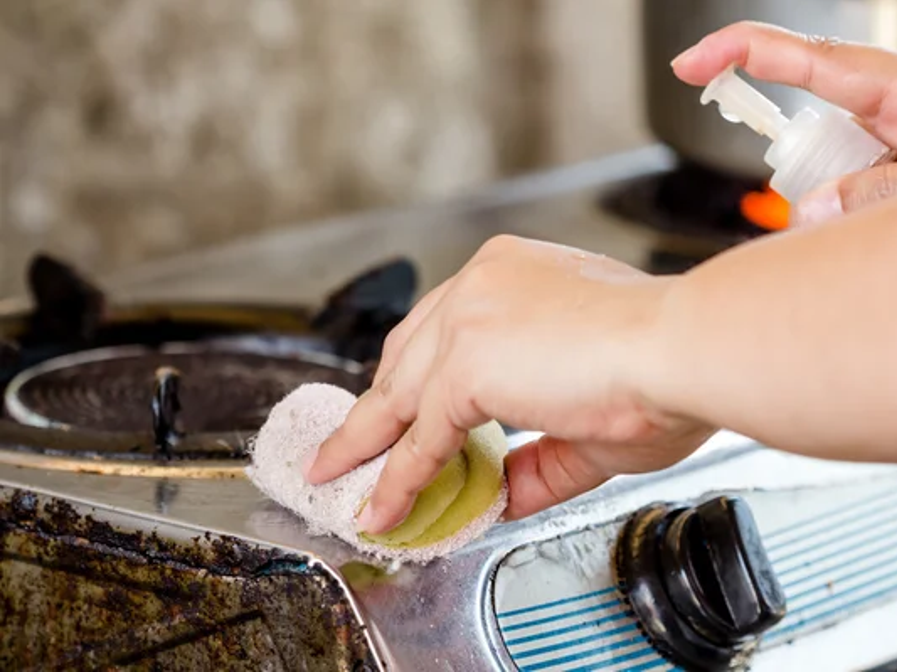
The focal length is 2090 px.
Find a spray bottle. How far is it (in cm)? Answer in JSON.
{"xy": [798, 137], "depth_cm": 75.8}
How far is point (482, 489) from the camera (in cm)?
74.1
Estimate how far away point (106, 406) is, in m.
0.929
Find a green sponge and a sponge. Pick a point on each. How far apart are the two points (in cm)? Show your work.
Green sponge: at (455, 494), depth ~ 73.8 cm
Sponge: at (347, 496), depth ~ 73.3 cm
Gap in the image plane ~ 3.8 cm
Depth gap = 73.8 - 73.3 = 0.5 cm
Total distance = sqrt(gap in the image plane**2 + depth gap**2) = sqrt(3.8**2 + 0.5**2) = 3.8 cm
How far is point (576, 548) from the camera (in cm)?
78.5
